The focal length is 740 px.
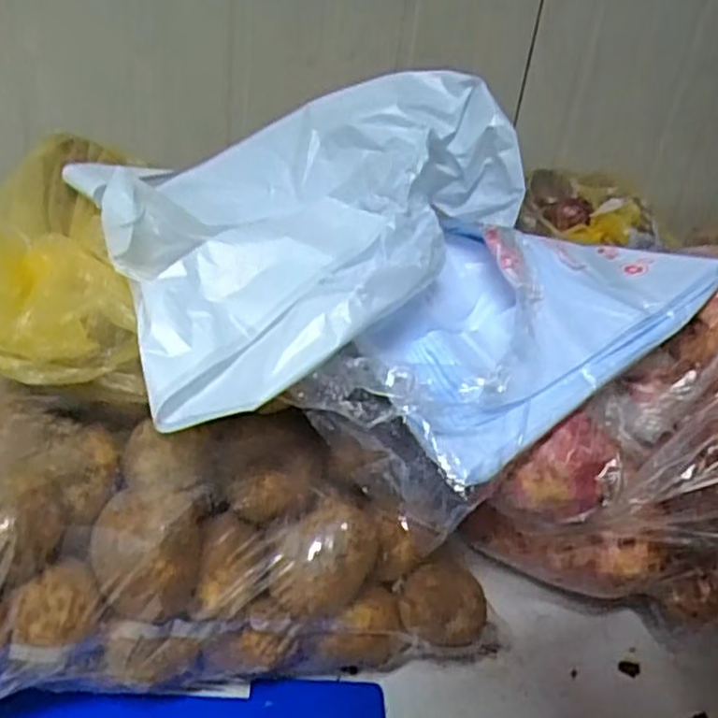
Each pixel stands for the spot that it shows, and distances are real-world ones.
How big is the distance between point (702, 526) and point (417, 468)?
0.20 meters

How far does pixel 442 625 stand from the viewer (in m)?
0.42

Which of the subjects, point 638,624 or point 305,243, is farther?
point 638,624

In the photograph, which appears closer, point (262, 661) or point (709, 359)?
point (262, 661)

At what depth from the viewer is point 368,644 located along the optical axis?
419 millimetres

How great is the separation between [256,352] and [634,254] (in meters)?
0.29

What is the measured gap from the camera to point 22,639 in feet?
1.11

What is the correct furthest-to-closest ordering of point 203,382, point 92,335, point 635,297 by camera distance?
point 635,297 → point 92,335 → point 203,382

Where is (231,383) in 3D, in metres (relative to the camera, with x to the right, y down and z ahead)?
(-0.057, 0.011, 0.330)

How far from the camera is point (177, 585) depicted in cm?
36.8

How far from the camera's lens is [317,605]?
395mm

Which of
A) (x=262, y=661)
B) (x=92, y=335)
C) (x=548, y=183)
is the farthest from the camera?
(x=548, y=183)

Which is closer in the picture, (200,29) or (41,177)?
(41,177)

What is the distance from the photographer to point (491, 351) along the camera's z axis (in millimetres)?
426

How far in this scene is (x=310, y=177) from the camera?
427mm

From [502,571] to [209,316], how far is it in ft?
1.05

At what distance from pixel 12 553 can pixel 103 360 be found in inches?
3.94

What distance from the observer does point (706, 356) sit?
0.48 meters

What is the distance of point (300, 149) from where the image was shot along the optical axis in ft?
1.41

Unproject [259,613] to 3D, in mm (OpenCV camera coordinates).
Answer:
(-53, 136, 394)

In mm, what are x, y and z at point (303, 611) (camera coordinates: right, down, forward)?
(-30, 136, 396)

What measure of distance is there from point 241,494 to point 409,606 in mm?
122

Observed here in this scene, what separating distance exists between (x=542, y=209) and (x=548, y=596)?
1.219 ft
